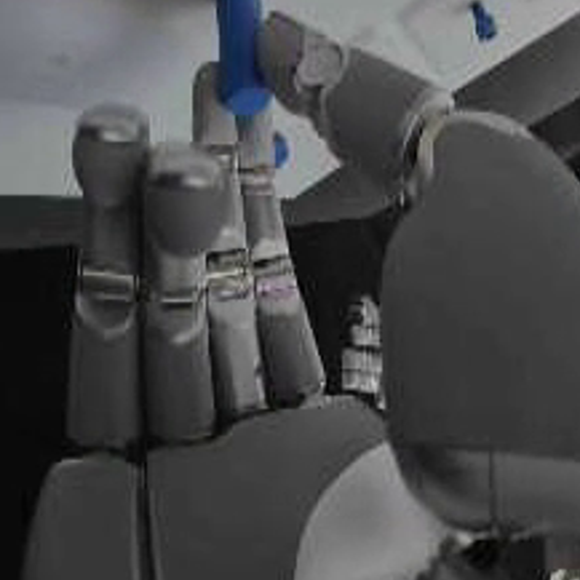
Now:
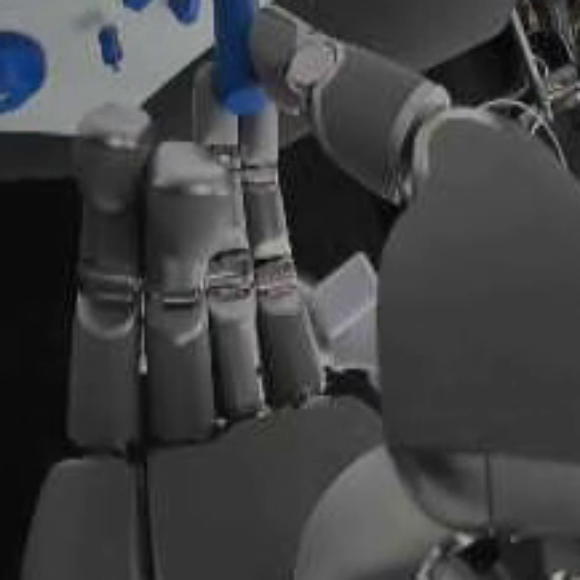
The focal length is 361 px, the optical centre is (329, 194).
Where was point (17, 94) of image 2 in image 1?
hidden
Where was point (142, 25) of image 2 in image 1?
hidden
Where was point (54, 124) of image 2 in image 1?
hidden
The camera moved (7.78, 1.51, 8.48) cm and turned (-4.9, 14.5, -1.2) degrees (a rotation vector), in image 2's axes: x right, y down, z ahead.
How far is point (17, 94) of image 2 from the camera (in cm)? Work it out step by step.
In image 1: hidden, so can't triangulate
Estimated depth ≈ 17.5 cm
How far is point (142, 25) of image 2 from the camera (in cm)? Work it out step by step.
In image 1: hidden, so can't triangulate
Estimated depth ≈ 21.7 cm
